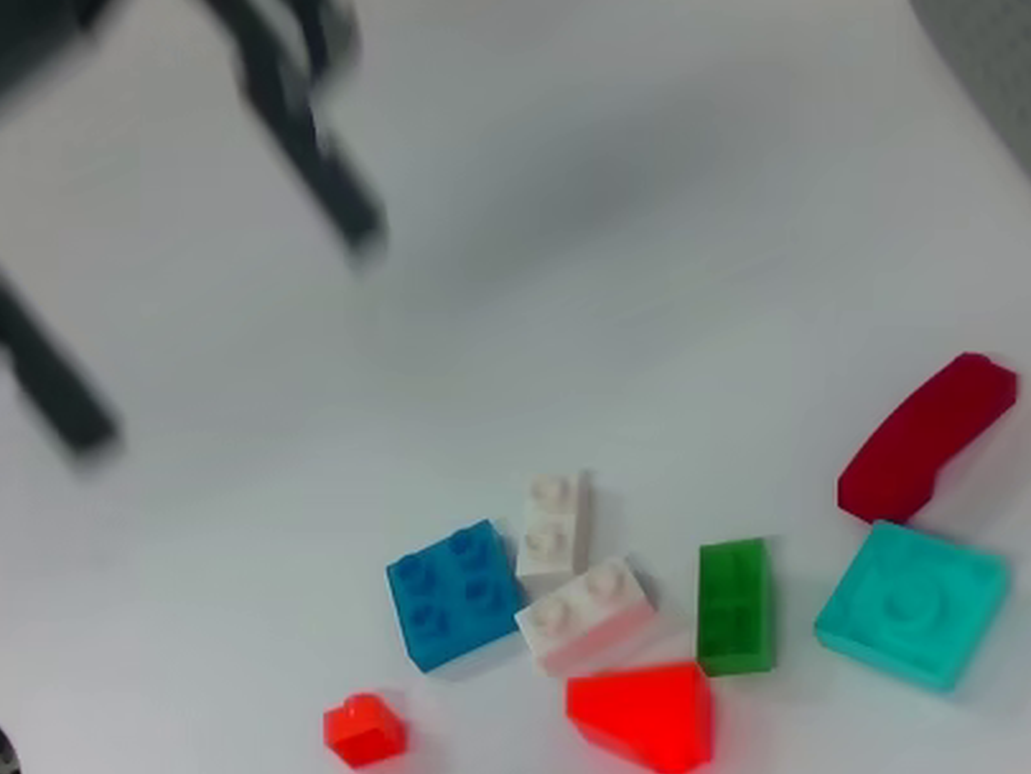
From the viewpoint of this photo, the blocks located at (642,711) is 351 mm away.
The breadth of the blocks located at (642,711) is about 22 mm.
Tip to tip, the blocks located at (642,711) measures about 33 mm.
